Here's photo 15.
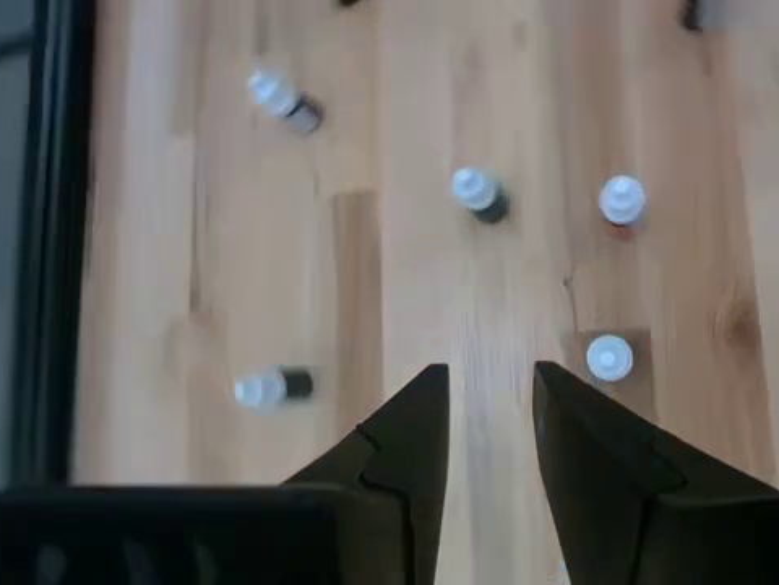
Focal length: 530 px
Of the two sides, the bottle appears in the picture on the right.
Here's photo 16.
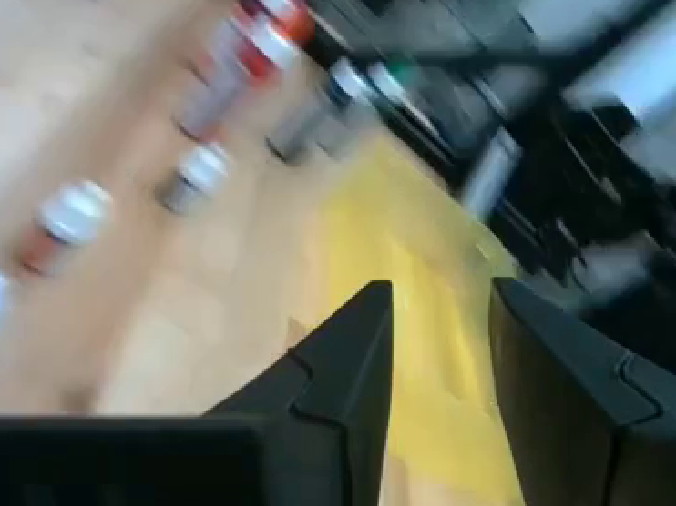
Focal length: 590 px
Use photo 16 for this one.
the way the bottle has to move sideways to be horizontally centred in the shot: right.
